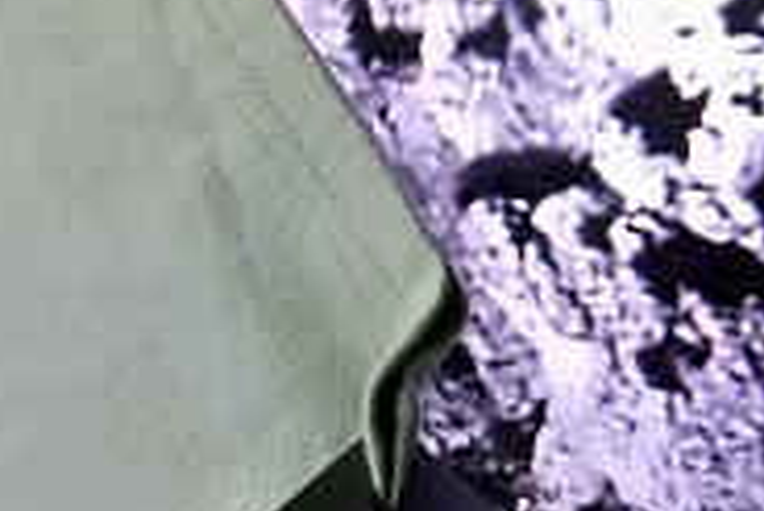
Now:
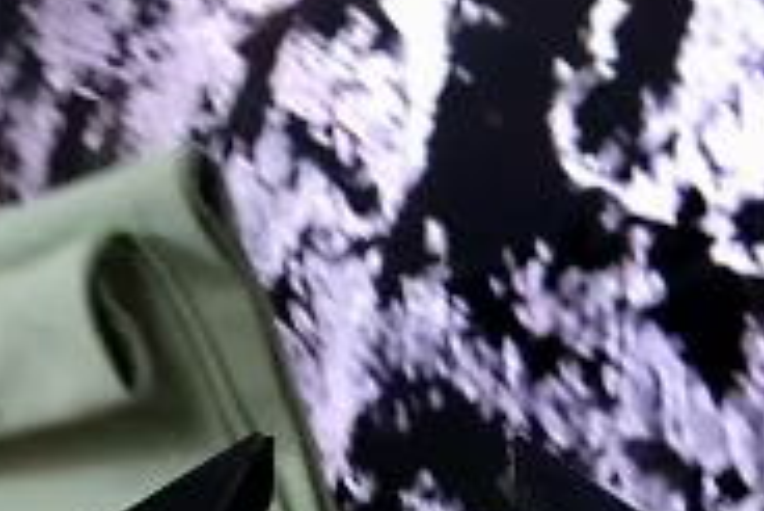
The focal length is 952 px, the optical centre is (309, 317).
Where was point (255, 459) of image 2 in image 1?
on the gripper
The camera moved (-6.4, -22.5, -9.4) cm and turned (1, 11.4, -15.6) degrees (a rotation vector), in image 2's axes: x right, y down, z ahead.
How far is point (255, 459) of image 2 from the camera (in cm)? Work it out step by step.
In image 1: it moves with the camera, so can't triangulate
Estimated depth ≈ 15.4 cm
